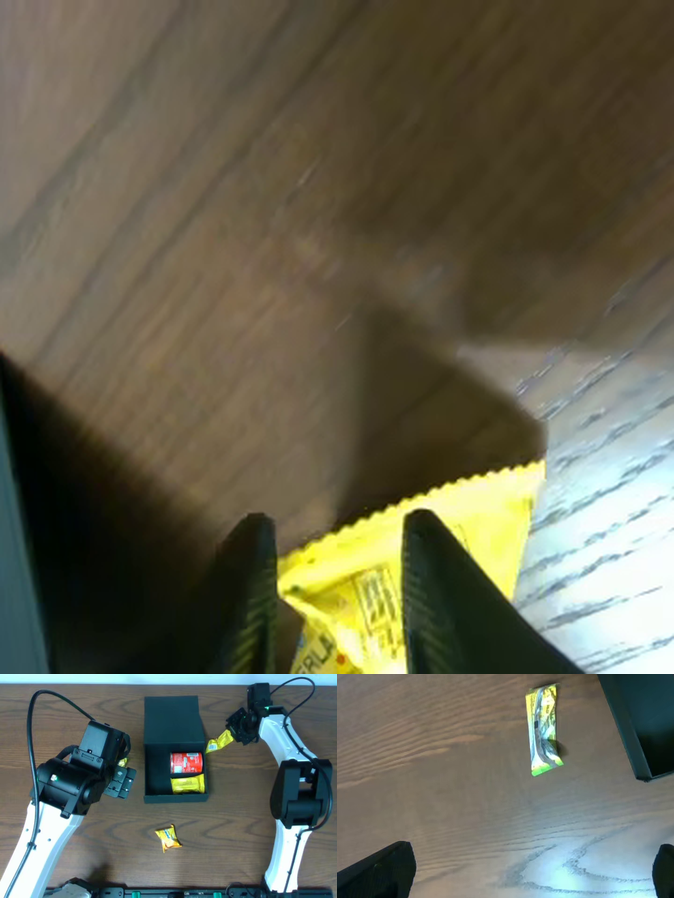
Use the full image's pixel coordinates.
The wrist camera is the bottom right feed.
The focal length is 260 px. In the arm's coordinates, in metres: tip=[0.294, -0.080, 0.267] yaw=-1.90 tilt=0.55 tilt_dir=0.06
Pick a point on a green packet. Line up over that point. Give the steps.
Green packet: at (543, 729)
Spot straight below the gripper: (577, 798)
Error right in the image ≈ -0.043 m
Error up in the image ≈ 0.093 m
Image right, in the arm's axes = (cos(yaw), sin(yaw)) = (cos(-1.90), sin(-1.90)) = (-0.323, -0.946)
Image up, in the arm's axes = (-sin(yaw), cos(yaw)) = (0.946, -0.323)
Move = error right · image right + error up · image up = -0.043 · (-0.323, -0.946) + 0.093 · (0.946, -0.323) = (0.102, 0.011) m
Goal = tip + move = (0.294, -0.080) + (0.102, 0.011) = (0.396, -0.069) m
Length of the move = √(0.102² + 0.011²) = 0.103 m
Lined up before moving (within 0.02 m)? 0.103 ≥ 0.02, so no
